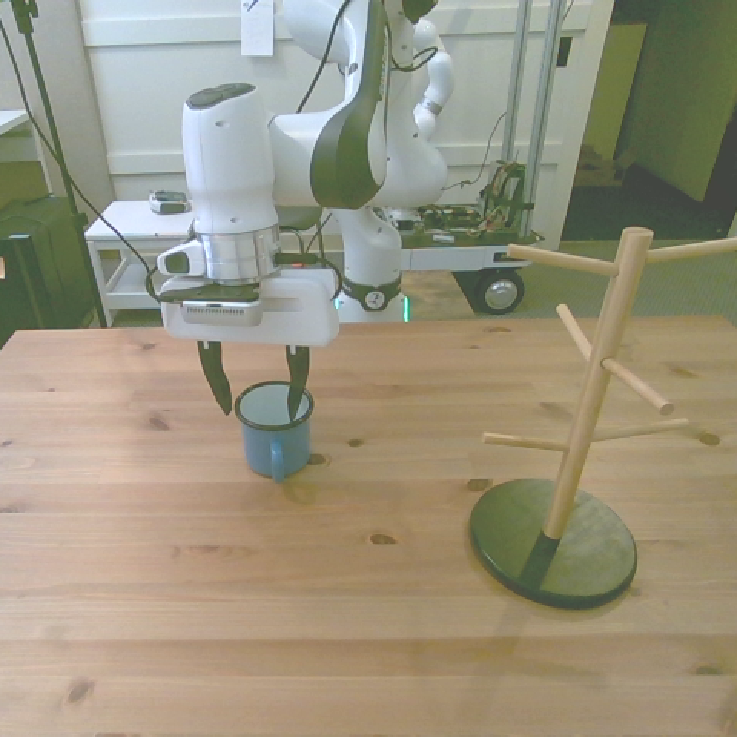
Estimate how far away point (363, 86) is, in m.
0.617
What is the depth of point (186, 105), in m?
0.568
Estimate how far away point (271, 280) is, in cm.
61.8
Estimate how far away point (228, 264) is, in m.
0.599
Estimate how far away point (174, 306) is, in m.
0.674
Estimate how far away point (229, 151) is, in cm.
55.3
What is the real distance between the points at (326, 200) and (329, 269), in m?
0.075
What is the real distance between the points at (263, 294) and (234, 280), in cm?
3.5
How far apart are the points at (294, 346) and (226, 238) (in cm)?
13.7
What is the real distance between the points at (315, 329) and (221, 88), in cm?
24.8
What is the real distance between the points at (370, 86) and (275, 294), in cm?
23.1
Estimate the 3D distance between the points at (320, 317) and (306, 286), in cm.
3.5
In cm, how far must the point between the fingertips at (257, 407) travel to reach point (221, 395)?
4.4
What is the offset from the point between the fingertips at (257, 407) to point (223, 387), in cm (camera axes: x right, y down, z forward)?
-4.0, -2.4, 0.0
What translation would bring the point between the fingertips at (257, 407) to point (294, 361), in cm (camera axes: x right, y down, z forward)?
4.3, -5.4, -5.8
